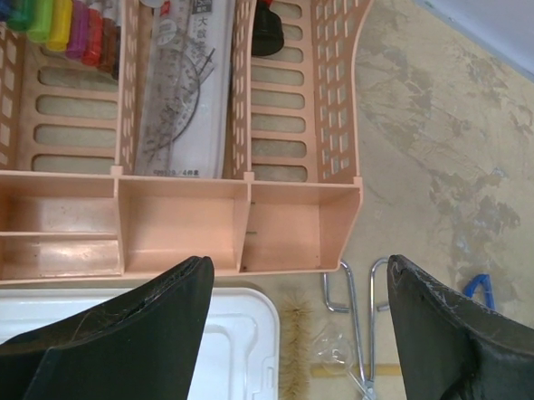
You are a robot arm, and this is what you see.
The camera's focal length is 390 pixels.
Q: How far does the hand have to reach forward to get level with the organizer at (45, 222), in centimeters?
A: In the pointing direction, the distance still to close between the jaws and the organizer at (45, 222) is 10 centimeters.
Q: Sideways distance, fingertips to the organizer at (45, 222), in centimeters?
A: Centering the tool tip on the organizer at (45, 222) calls for a sideways translation of 19 centimeters left.
